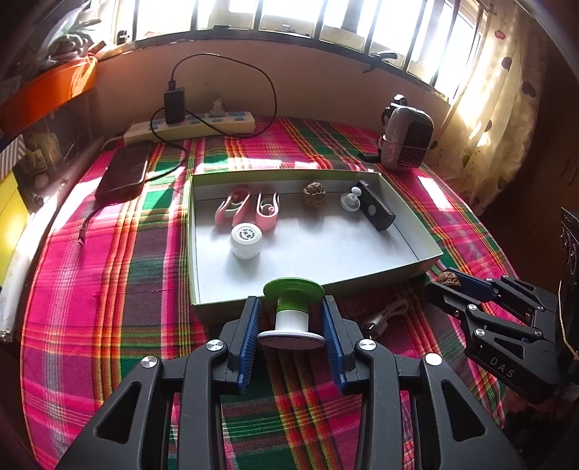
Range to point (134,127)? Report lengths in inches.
12.4 inches.
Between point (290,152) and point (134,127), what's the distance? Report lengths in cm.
31.8 centimetres.
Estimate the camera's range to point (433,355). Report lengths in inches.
2.6 inches.
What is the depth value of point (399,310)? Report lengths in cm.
18.1 centimetres.
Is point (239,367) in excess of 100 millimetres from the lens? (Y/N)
N.
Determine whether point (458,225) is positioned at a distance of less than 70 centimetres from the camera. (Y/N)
Y.
